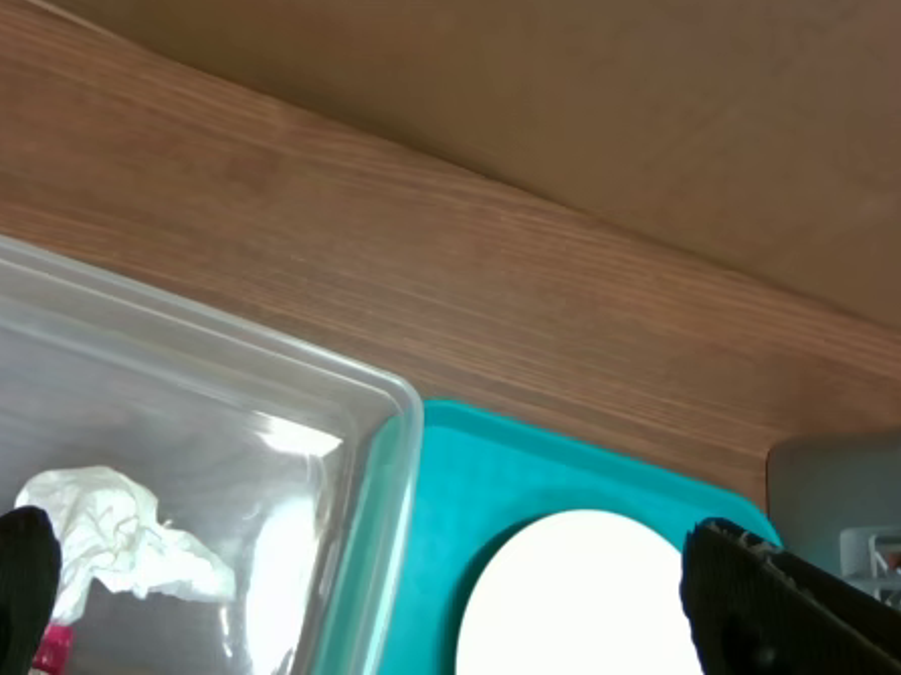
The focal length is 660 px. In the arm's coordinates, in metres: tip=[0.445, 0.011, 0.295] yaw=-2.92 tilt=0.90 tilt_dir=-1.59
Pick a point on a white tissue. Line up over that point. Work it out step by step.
White tissue: pixel (144, 556)
Going straight down, the gripper lands at: (217, 580)
Error right in the image ≈ -0.038 m
Error up in the image ≈ 0.010 m
Image right, in the arm's axes = (cos(yaw), sin(yaw)) = (cos(-2.92), sin(-2.92)) = (-0.976, -0.220)
Image up, in the arm's axes = (-sin(yaw), cos(yaw)) = (0.220, -0.976)
Move = error right × image right + error up × image up = -0.038 × (-0.976, -0.220) + 0.010 × (0.220, -0.976) = (0.039, -0.001) m
New position = tip + move = (0.445, 0.011) + (0.039, -0.001) = (0.484, 0.010) m
Distance to move = √(0.039² + (-0.001)²) = 0.039 m
Lined up before the move (within 0.02 m)? 0.039 ≥ 0.02, so no
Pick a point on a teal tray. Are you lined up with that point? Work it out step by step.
Teal tray: pixel (504, 473)
Going straight down, the gripper lands at: (217, 580)
Error right in the image ≈ 0.178 m
Error up in the image ≈ 0.068 m
Image right, in the arm's axes = (cos(yaw), sin(yaw)) = (cos(-2.92), sin(-2.92)) = (-0.976, -0.220)
Image up, in the arm's axes = (-sin(yaw), cos(yaw)) = (0.220, -0.976)
Move = error right × image right + error up × image up = 0.178 × (-0.976, -0.220) + 0.068 × (0.220, -0.976) = (-0.159, -0.106) m
New position = tip + move = (0.445, 0.011) + (-0.159, -0.106) = (0.286, -0.095) m
Distance to move = √((-0.159)² + (-0.106)²) = 0.191 m
Lined up (within 0.02 m)? 0.191 ≥ 0.02, so no
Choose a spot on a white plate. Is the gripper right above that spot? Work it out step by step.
White plate: pixel (576, 597)
Going straight down, the gripper lands at: (217, 580)
Error right in the image ≈ 0.224 m
Error up in the image ≈ -0.006 m
Image right, in the arm's axes = (cos(yaw), sin(yaw)) = (cos(-2.92), sin(-2.92)) = (-0.976, -0.220)
Image up, in the arm's axes = (-sin(yaw), cos(yaw)) = (0.220, -0.976)
Move = error right × image right + error up × image up = 0.224 × (-0.976, -0.220) + (-0.006) × (0.220, -0.976) = (-0.220, -0.043) m
New position = tip + move = (0.445, 0.011) + (-0.220, -0.043) = (0.225, -0.032) m
Distance to move = √((-0.220)² + (-0.043)²) = 0.224 m
Lined up (within 0.02 m)? 0.224 ≥ 0.02, so no
